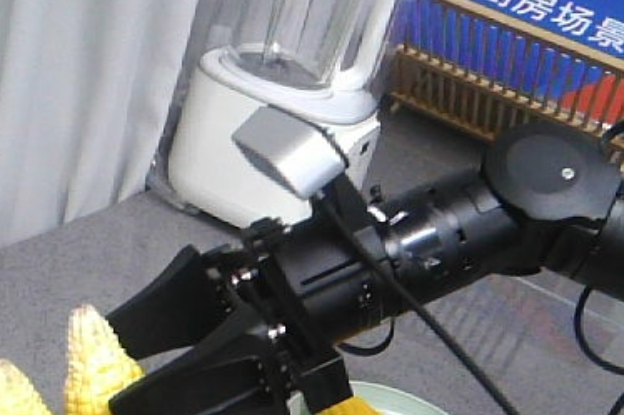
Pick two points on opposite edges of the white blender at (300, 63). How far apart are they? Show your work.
True size ≈ 21.0 cm
Edges: (211, 38), (381, 87)
Size in the image = √((381 - 211)² + (87 - 38)²) = 177 px
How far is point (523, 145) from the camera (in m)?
0.395
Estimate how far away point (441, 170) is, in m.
1.344
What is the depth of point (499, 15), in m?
1.178
